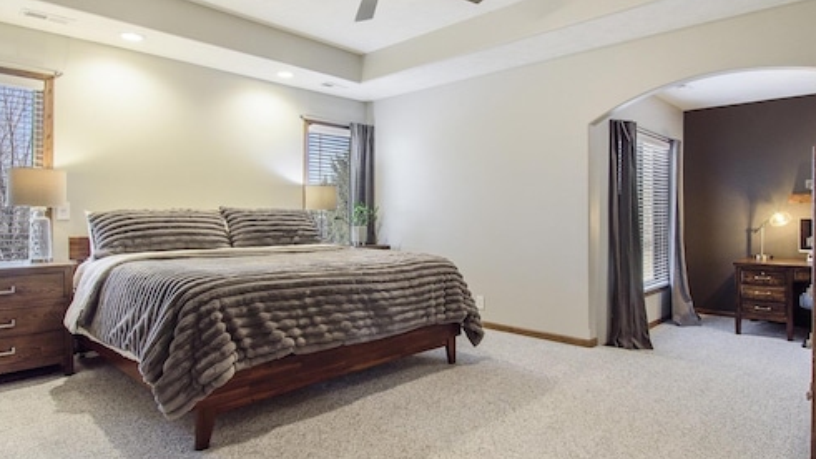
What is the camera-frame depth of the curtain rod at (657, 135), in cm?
532.8
